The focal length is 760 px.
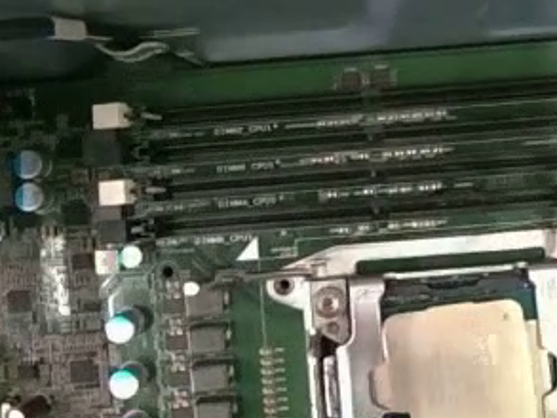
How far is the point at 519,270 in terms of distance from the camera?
0.669ft

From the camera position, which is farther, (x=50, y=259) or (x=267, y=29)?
(x=50, y=259)

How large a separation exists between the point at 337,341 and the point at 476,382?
1.53 inches

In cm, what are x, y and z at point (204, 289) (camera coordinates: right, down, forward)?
(-2.0, 2.2, 21.0)

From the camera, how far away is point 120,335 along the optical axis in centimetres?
21.0

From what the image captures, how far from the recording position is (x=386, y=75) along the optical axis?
0.208 m

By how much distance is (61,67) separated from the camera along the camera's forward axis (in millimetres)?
207

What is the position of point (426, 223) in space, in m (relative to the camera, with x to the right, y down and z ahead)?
(0.041, 0.004, 0.209)

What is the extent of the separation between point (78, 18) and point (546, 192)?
13.0 centimetres

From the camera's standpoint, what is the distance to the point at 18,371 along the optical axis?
0.718 feet

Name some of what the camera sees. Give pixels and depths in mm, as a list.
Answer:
- thin steel cpu cover [341,354]: 206 mm
- matte tan-silver square cpu [468,386]: 202 mm

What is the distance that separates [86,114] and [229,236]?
5.3 centimetres

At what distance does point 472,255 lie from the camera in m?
0.207

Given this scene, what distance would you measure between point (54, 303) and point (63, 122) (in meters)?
0.051

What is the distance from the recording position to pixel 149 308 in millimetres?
217

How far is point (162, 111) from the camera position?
0.212 meters

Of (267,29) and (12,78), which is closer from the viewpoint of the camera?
(267,29)
